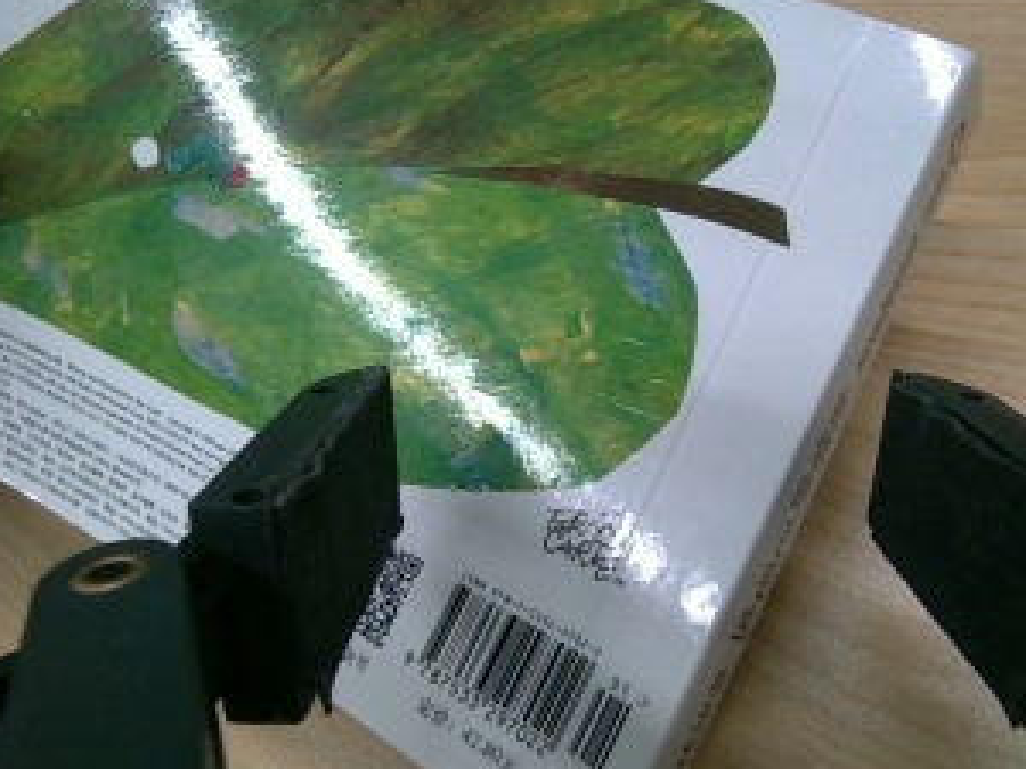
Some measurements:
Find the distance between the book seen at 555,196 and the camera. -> 11.6 centimeters.
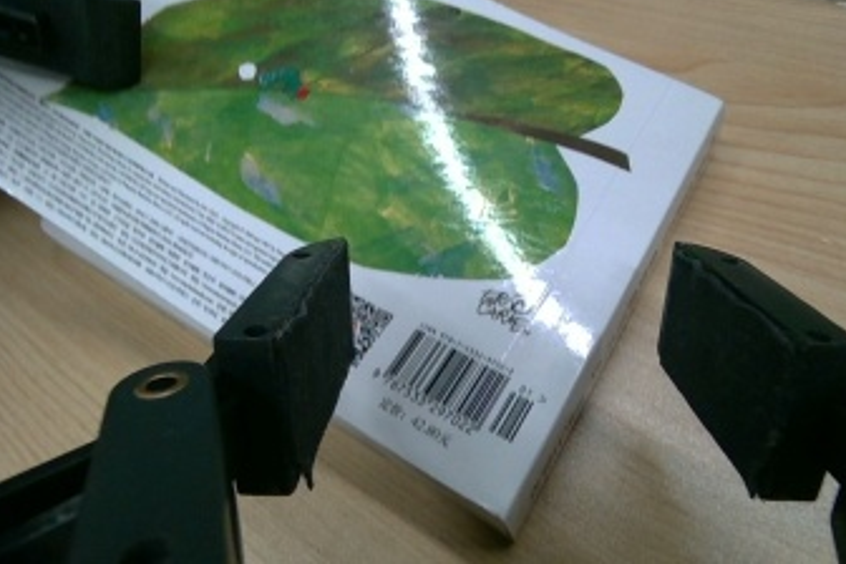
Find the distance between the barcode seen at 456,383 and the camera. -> 11.7 centimeters.
